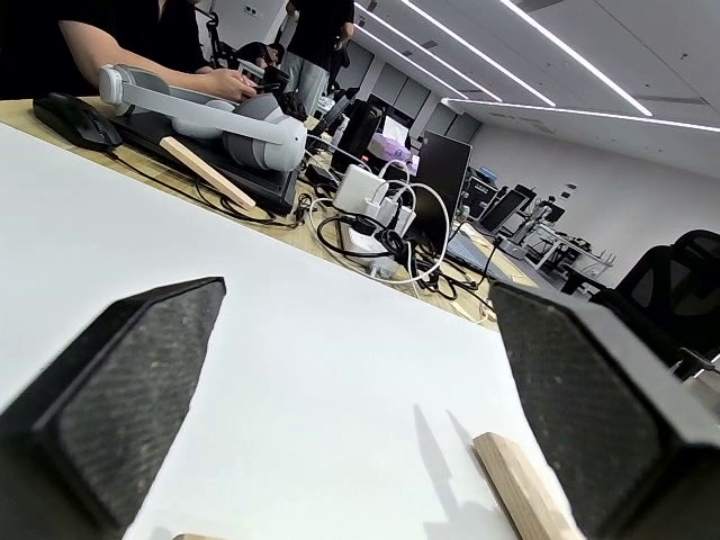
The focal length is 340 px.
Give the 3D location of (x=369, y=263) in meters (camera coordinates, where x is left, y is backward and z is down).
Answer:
(-0.017, -0.503, -0.021)

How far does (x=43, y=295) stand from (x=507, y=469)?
1.085ft

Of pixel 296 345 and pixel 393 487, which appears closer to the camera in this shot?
pixel 393 487

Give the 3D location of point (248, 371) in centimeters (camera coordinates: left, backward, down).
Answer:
(7.5, -23.2, 6.4)

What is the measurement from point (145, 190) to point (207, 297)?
1.178ft

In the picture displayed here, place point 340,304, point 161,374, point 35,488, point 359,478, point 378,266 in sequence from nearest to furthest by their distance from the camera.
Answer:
point 35,488, point 161,374, point 359,478, point 340,304, point 378,266

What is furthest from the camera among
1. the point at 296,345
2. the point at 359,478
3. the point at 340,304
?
the point at 340,304

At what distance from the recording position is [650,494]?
0.152 ft

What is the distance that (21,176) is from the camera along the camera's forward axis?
0.944 feet

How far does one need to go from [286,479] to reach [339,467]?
0.115ft

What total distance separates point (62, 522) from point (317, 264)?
1.251ft

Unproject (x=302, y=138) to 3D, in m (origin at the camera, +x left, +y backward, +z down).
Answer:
(0.090, -0.552, -0.224)

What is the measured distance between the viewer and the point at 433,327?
439mm

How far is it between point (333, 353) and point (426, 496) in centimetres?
12.4

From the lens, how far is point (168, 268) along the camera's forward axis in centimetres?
28.4

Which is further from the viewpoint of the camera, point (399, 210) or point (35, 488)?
point (399, 210)

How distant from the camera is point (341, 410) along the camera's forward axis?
24.5cm

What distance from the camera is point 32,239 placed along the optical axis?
237 millimetres

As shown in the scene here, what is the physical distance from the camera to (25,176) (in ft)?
0.950

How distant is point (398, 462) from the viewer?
231mm

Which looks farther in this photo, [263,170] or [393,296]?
[263,170]

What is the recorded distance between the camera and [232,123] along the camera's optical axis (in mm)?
477

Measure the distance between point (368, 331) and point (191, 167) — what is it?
31.3cm
